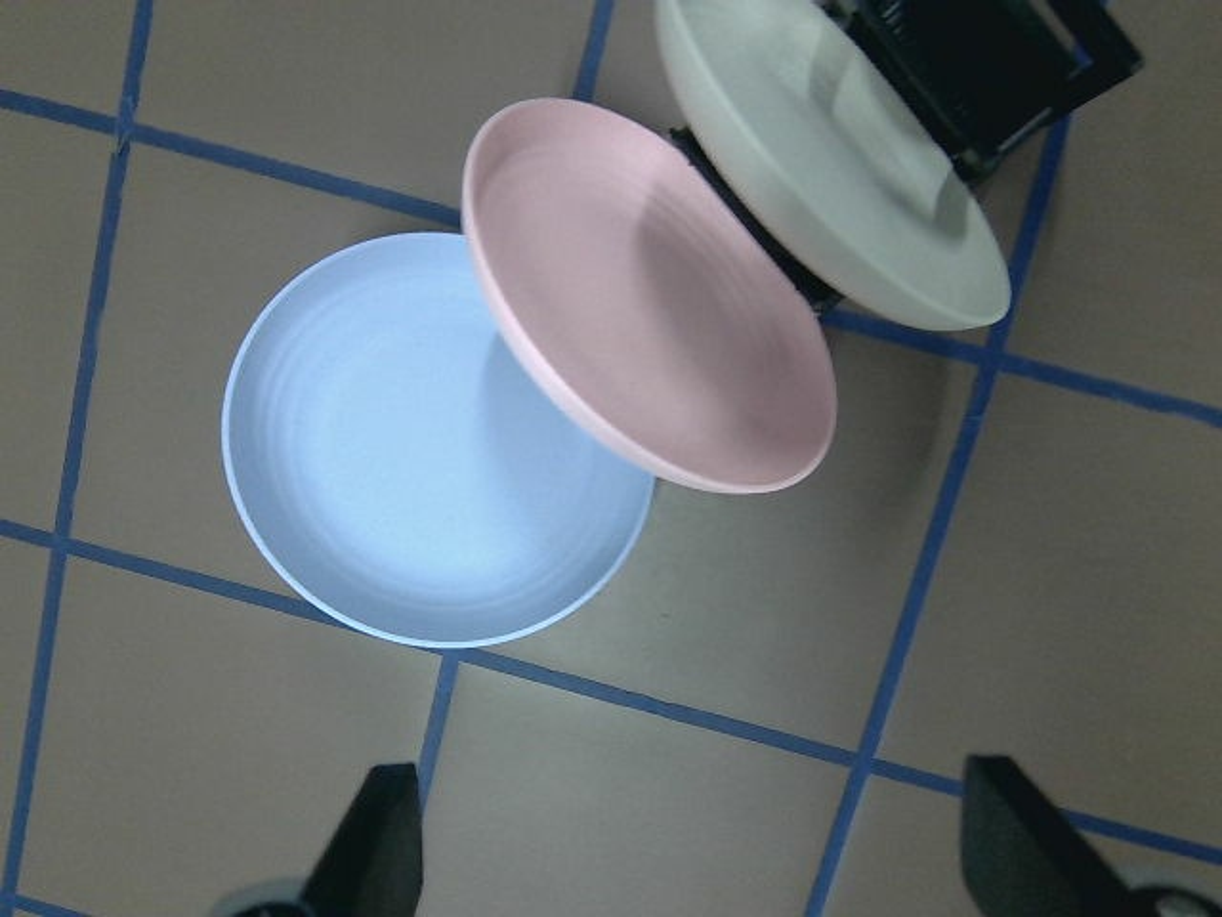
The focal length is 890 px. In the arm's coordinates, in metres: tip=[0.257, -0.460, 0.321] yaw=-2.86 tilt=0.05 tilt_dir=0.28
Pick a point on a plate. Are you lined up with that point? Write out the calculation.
Plate: pixel (413, 486)
Spot straight below the gripper: (674, 496)
Gap right in the image ≈ -0.132 m
Gap up in the image ≈ 0.014 m
Image right, in the arm's axes = (cos(yaw), sin(yaw)) = (cos(-2.86), sin(-2.86)) = (-0.961, -0.278)
Image up, in the arm's axes = (-sin(yaw), cos(yaw)) = (0.278, -0.961)
Move = gap right × image right + gap up × image up = -0.132 × (-0.961, -0.278) + 0.014 × (0.278, -0.961) = (0.131, 0.023) m
New position = tip + move = (0.257, -0.460) + (0.131, 0.023) = (0.388, -0.437) m
Distance to move = √(0.131² + 0.023²) = 0.133 m
Lined up (within 0.02 m)? 0.133 ≥ 0.02, so no
